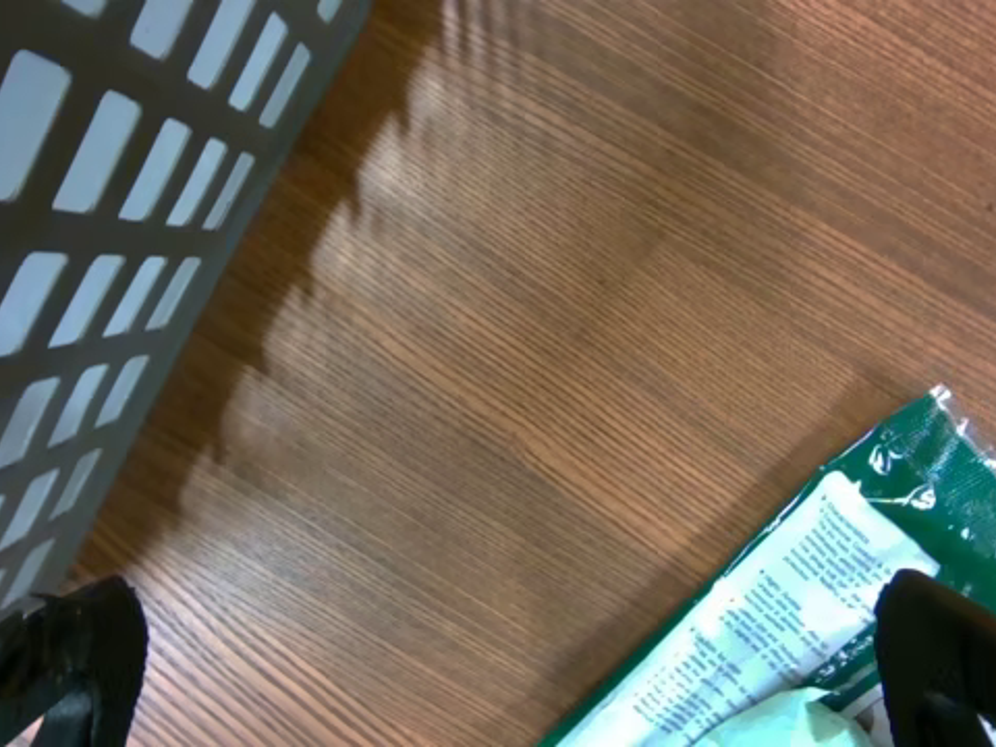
**The grey slotted basket seen at (84, 123) relative to the end effector axis, up/down, as seen from the wrist camera?**
up: 58 mm

**How far in the gripper's pointing direction does the packet seen at (909, 505) lie beyond the fingertips?**
roughly 129 mm

**Still short of the grey slotted basket seen at (84, 123) after the jaws advance 48 mm straight ahead?**
yes

**How far must the arm move sideways so the gripper is aligned with the grey slotted basket seen at (84, 123)?**
left: 92 mm

**Operator check: the packet seen at (909, 505) left or right of TCP?**
right

